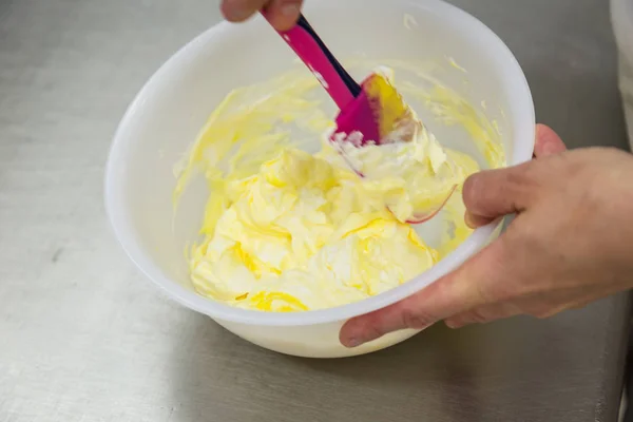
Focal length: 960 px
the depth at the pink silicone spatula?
60.1 centimetres
